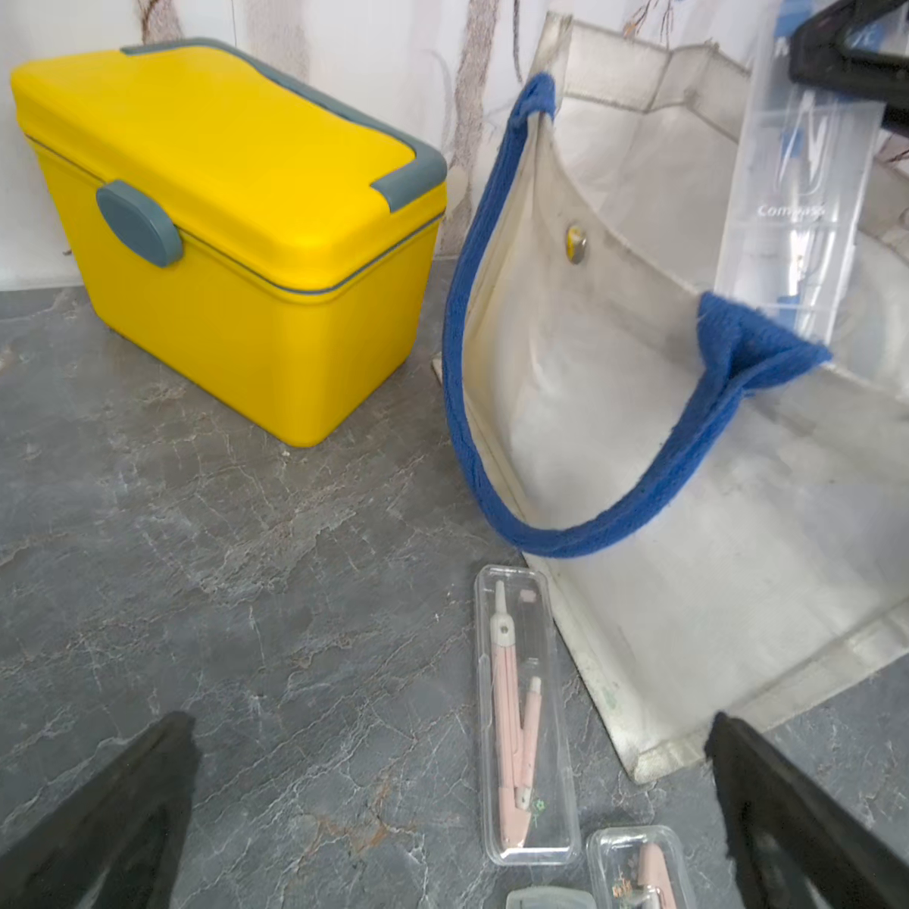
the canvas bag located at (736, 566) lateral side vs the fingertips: right
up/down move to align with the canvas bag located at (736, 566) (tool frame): 0.04 meters down
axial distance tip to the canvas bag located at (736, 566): 0.09 meters
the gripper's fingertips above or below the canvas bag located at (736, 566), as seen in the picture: below
